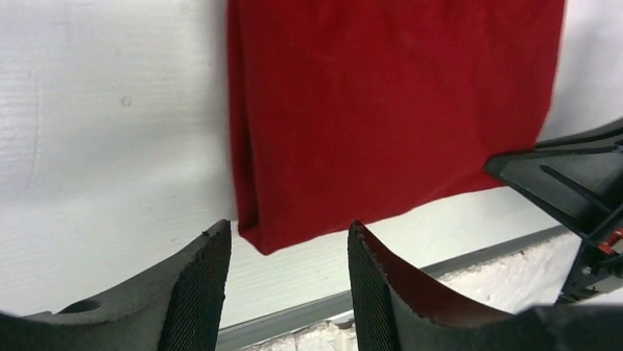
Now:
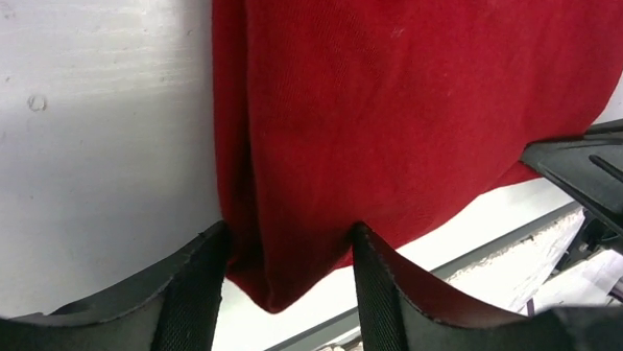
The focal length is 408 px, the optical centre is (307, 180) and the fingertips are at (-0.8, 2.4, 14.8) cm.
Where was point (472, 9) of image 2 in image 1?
[395, 48]
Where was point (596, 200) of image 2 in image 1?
[556, 206]
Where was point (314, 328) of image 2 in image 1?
[312, 304]
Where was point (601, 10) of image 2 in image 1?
[523, 49]
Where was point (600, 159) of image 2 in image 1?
[551, 169]
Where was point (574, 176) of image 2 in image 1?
[534, 185]
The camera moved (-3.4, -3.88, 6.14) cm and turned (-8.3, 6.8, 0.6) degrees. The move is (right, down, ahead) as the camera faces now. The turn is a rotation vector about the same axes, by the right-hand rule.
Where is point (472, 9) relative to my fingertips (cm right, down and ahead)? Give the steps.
Match in image 1: (395, 48)
Lens distortion: small
Corrected for the turn = (395, 48) rotated by (8.3, -6.8, -0.6) degrees = (347, -19)
Disparity in x = 347 - 472 = -125 px
Pixels from centre = 347 - 307 = 40 px
Depth = (focal length · move right - pixels from centre · move ahead) / disparity = (408 · (-3.4) - 40 · 6.14) / (-125) = (-1387.2 - 245.6) / (-125) = -1632.8 / (-125) = 13.1 cm
Right of the camera = (x - centre x) · depth / focal length = (472 - 307) · 13.1 / 408 = 5.3 cm
Down from the camera = (y - centre y) · depth / focal length = (9 - 180) · 13.1 / 408 = -5.5 cm
From the fingertips = (right, down, depth) - fingertips = (5.3, -5.5, 13.1) - (-0.8, 2.4, 14.8) = (6.1, -7.9, -1.7) cm
Between the fingers? no
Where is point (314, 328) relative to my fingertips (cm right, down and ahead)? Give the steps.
Match in image 1: (312, 304)
Lens distortion: small
Corrected for the turn = (312, 304) rotated by (8.3, -6.8, -0.6) degrees = (265, 242)
Disparity in y = 242 - 328 = -86 px
Pixels from centre = 242 - 180 = 62 px
Depth = (focal length · move down - pixels from centre · move ahead) / disparity = (408 · (-3.88) - 62 · 6.14) / (-86) = (-1583.04 - 380.68) / (-86) = -1963.72 / (-86) = 22.8 cm
Right of the camera = (x - centre x) · depth / focal length = (314 - 307) · 22.8 / 408 = 0.4 cm
Down from the camera = (y - centre y) · depth / focal length = (328 - 180) · 22.8 / 408 = 8.3 cm
From the fingertips = (right, down, depth) - fingertips = (0.4, 8.3, 22.8) - (-0.8, 2.4, 14.8) = (1.2, 5.9, 8.0) cm
Between the fingers? no
